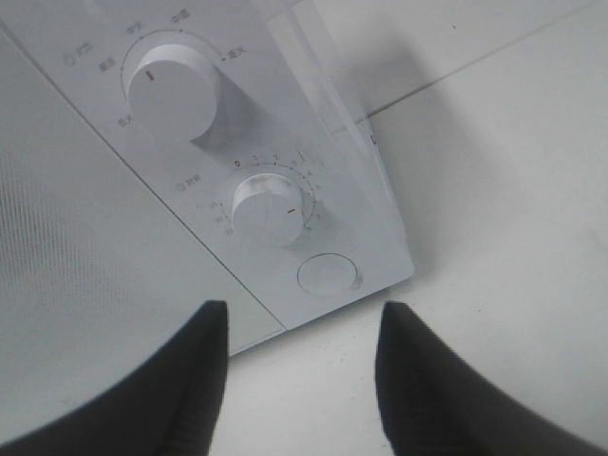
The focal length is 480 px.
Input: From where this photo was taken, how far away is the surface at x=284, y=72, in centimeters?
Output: roughly 20.7cm
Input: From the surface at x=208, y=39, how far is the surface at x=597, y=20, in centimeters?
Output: roughly 35.8cm
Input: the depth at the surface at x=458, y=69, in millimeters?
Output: roughly 450mm
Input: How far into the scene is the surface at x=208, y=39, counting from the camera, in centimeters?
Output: roughly 19.7cm
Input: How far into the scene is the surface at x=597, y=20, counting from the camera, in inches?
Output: roughly 15.6in
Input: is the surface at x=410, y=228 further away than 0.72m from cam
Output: no
